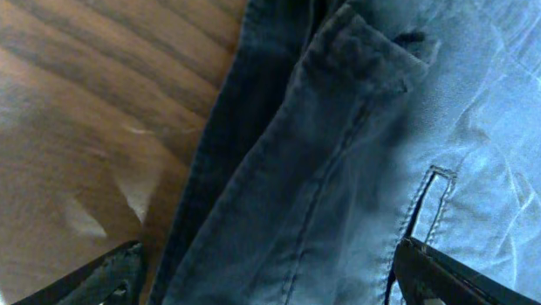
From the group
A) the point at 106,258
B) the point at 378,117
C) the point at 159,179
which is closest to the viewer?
the point at 106,258

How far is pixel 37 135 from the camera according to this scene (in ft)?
0.256

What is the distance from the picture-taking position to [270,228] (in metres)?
0.111

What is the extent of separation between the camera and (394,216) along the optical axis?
13.6 centimetres

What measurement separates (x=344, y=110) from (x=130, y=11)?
0.082 m

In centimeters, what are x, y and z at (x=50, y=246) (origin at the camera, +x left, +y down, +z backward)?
(6.7, 2.9, -8.5)

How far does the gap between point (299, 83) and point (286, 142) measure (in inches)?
0.90

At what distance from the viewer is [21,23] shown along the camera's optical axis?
0.237 feet

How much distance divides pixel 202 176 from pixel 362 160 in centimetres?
6.9

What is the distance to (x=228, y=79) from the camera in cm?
10.1

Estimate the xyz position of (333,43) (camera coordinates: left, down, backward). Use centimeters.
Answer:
(-2.4, -4.2, -10.8)

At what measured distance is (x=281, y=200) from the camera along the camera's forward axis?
112mm

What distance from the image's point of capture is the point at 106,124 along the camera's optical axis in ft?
0.280

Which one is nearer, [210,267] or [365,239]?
[210,267]

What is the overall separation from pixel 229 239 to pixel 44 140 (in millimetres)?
66

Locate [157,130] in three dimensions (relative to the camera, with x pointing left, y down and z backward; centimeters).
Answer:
(3.7, -0.7, -9.3)

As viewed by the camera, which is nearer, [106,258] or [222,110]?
[106,258]

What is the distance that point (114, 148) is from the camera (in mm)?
88

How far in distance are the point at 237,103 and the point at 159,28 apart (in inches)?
1.36

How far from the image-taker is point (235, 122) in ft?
0.341

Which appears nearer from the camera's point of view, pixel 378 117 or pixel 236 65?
pixel 236 65

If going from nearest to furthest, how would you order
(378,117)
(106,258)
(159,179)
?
1. (106,258)
2. (159,179)
3. (378,117)
